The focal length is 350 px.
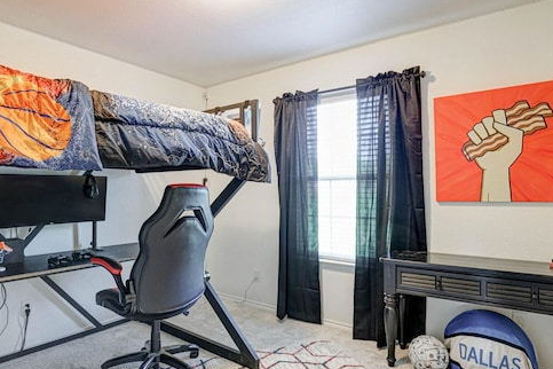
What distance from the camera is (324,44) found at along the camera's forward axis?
123 inches

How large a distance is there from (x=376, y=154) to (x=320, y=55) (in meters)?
1.12

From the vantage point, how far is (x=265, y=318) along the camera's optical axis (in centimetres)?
342

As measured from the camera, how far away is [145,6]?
2348 mm

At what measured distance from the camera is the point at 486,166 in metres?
2.65

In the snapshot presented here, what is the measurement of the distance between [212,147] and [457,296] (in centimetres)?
185

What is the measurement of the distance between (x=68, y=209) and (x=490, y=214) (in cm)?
323

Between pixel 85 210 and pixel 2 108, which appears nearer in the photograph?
pixel 2 108

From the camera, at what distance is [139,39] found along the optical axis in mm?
2877

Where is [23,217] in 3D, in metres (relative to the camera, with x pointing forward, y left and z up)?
(2.37, 1.84, -0.24)

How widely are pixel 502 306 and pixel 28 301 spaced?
337 centimetres

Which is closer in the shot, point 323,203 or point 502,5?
point 502,5

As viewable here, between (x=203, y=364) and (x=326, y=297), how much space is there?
1.36 m

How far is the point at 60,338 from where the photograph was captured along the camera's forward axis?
273cm

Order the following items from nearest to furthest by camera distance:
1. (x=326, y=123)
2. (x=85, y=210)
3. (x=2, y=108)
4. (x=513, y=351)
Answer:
(x=2, y=108) → (x=513, y=351) → (x=85, y=210) → (x=326, y=123)

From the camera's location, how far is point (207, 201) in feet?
7.09

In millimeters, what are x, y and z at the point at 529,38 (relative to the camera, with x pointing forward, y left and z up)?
(2581, -1723, 997)

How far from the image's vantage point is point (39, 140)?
1401 mm

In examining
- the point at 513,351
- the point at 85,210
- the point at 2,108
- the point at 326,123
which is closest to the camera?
the point at 2,108

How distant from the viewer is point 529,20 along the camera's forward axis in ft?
8.48

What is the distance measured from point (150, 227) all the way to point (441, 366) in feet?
6.90

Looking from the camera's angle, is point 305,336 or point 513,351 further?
point 305,336

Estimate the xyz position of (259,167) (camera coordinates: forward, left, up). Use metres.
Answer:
(2.48, 0.13, 0.12)
